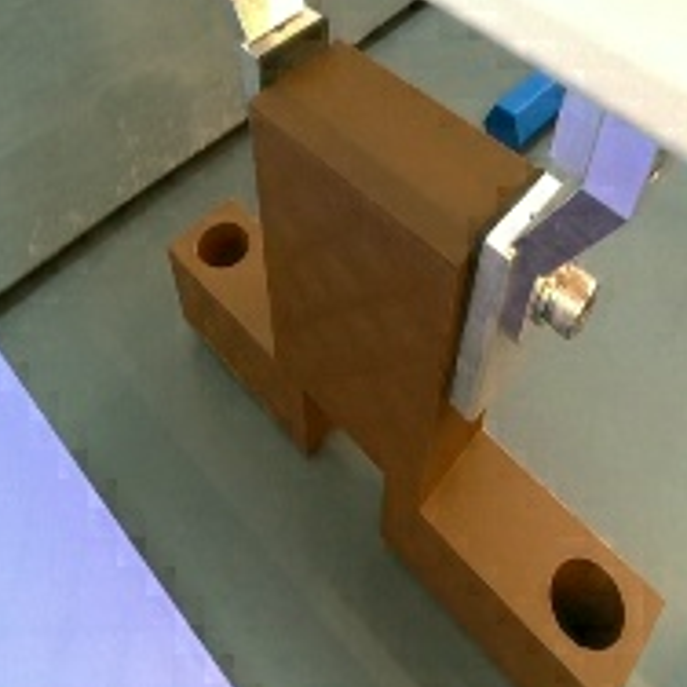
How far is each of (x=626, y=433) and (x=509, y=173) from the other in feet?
0.381

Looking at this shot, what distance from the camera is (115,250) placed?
0.268m

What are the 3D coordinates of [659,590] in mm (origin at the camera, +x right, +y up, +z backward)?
(102, -60, -180)

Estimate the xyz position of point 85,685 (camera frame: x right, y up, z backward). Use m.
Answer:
(-0.053, -0.053, -0.114)

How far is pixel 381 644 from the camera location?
6.73 inches

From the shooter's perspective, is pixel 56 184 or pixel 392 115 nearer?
pixel 392 115

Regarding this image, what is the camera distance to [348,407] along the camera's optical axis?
0.176 m

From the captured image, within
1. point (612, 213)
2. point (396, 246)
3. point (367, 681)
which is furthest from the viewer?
point (367, 681)

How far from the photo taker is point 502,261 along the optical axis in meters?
0.117

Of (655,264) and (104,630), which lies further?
(655,264)

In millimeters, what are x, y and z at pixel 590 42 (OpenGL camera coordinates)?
(28, 25, -66)

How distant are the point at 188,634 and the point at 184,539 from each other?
7.4 cm

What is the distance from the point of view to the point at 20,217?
24.9 cm

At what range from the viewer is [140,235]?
273 mm

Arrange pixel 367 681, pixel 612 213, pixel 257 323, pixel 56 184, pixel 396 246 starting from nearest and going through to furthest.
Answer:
pixel 612 213 < pixel 396 246 < pixel 367 681 < pixel 257 323 < pixel 56 184

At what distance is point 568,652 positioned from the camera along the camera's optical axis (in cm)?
15.5

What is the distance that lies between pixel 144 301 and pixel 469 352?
0.536 ft

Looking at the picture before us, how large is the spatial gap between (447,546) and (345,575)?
0.113 feet

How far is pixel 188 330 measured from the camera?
0.241 m

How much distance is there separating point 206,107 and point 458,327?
215mm

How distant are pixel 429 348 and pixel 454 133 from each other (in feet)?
0.133

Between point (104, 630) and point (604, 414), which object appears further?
point (604, 414)

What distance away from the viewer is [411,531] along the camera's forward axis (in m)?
0.186
